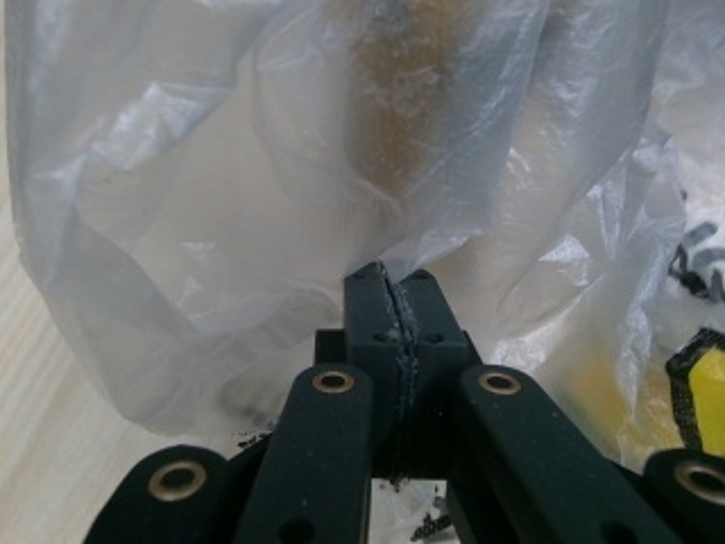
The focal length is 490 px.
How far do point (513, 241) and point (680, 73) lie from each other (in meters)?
0.145

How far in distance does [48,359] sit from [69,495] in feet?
0.164

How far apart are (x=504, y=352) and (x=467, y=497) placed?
104mm

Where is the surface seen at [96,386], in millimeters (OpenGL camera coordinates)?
(-96, -41, -172)

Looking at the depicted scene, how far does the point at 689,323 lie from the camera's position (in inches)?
6.99

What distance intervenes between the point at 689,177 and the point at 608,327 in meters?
0.087

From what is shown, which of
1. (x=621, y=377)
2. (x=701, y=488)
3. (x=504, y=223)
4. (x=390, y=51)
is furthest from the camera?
(x=621, y=377)

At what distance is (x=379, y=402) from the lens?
0.270 ft

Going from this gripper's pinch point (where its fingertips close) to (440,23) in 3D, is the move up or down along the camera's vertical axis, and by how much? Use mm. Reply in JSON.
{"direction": "up", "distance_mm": 67}

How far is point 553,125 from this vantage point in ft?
0.468

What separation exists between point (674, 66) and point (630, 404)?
157 millimetres

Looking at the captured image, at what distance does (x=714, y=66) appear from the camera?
0.223 m

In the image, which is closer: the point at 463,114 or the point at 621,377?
the point at 463,114

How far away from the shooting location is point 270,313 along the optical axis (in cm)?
16.4

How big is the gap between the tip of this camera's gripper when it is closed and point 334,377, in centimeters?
4.0

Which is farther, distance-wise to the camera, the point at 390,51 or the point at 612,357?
the point at 612,357

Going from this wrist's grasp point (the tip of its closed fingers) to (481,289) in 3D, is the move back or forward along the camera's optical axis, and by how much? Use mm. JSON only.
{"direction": "forward", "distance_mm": 40}

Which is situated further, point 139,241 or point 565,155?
point 139,241

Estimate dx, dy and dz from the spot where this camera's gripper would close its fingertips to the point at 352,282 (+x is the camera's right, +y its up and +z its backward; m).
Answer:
(-0.007, 0.005, -0.003)

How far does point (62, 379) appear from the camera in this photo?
175 millimetres

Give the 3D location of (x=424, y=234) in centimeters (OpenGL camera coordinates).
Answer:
(1.7, 1.0, -13.5)

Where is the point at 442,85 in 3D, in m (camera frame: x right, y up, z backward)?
(0.020, 0.047, -0.124)

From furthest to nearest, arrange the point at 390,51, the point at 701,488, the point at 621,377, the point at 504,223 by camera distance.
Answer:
the point at 621,377 → the point at 504,223 → the point at 390,51 → the point at 701,488

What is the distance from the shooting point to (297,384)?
73 mm

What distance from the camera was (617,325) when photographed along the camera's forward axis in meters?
0.171

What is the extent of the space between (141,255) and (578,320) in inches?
6.15

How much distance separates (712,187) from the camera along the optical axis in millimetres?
207
